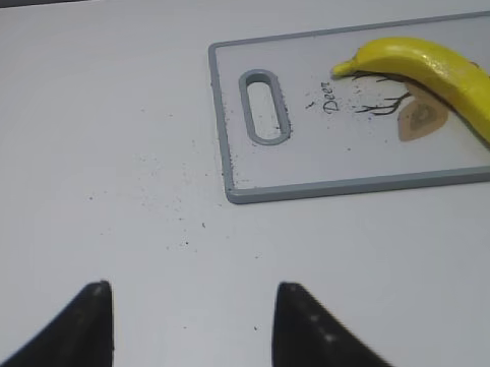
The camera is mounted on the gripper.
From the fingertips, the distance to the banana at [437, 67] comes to 435 mm.
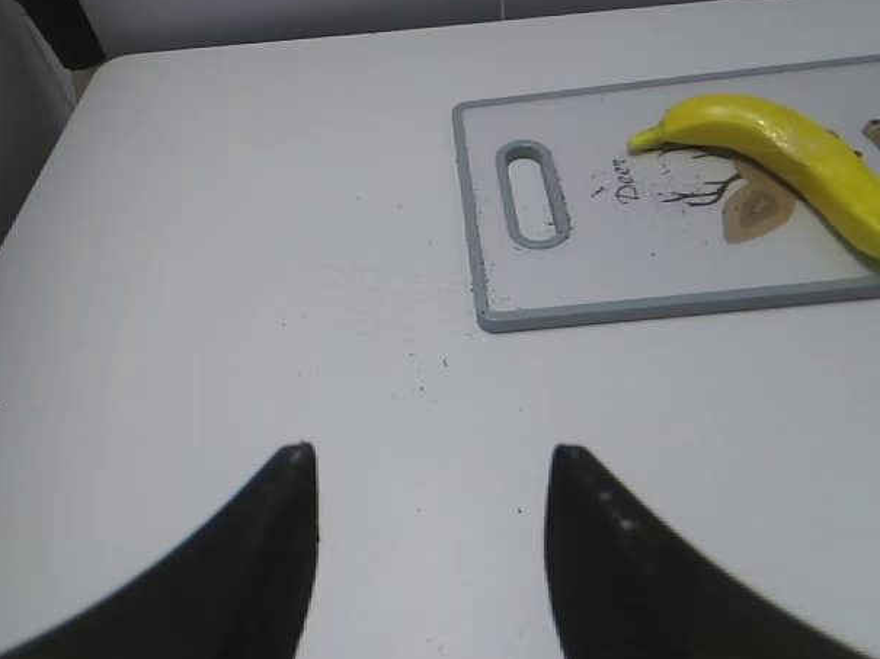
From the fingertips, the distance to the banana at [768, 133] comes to 438 mm.
